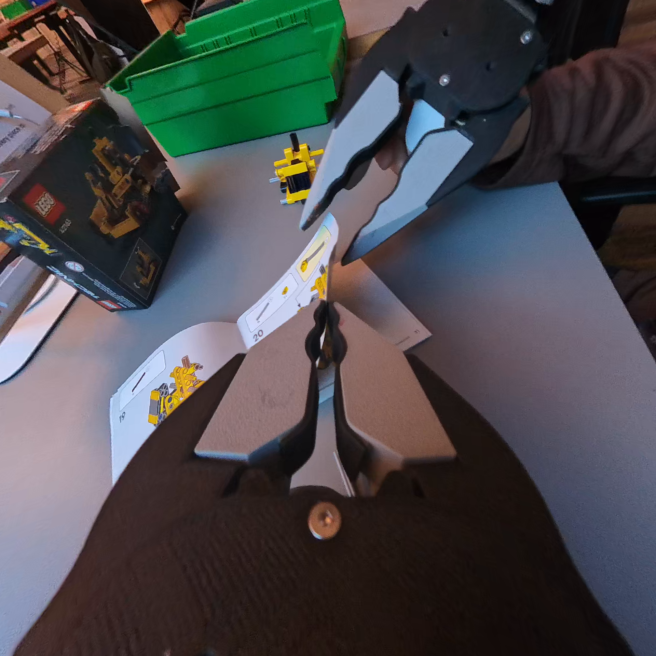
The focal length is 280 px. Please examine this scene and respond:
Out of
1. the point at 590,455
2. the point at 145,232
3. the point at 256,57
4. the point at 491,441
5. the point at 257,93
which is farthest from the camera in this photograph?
the point at 257,93

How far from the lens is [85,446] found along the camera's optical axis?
20.9 centimetres

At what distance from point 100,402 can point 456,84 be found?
33.4 cm

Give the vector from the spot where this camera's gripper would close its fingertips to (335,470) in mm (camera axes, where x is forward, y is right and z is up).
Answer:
(10, 5, -99)

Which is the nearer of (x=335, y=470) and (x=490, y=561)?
(x=490, y=561)

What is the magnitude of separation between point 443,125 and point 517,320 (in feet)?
0.437

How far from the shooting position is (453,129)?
0.160 metres

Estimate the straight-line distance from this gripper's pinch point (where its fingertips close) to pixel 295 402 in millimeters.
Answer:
84

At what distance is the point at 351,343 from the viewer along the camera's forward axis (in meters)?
0.101

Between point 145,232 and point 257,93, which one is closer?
point 145,232

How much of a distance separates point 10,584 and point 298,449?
249 millimetres

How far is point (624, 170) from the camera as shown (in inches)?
9.90

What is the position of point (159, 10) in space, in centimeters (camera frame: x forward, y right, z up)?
(310.7, -189.9, 358.1)

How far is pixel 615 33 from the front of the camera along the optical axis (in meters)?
0.621

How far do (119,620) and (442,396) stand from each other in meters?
0.078

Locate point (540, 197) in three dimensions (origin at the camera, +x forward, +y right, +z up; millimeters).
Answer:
(230, 177, 109)

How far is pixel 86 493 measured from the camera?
0.623ft

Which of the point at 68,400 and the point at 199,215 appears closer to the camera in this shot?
the point at 68,400

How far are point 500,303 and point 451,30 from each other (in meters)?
0.160

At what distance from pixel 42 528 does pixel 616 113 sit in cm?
51.3

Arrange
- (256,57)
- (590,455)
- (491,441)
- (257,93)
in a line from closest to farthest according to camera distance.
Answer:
1. (491,441)
2. (590,455)
3. (256,57)
4. (257,93)

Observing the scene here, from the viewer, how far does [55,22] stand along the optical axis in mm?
3463

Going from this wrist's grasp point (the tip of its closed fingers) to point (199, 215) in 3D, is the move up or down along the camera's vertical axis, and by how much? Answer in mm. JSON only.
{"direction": "up", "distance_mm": 124}

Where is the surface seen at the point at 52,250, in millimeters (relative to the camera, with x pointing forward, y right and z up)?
(205, -206, 58)

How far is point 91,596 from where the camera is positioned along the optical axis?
0.043 metres

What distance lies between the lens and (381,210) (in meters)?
0.175

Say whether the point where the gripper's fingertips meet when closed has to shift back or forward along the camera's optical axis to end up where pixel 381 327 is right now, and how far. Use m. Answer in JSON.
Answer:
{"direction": "forward", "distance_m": 0.050}
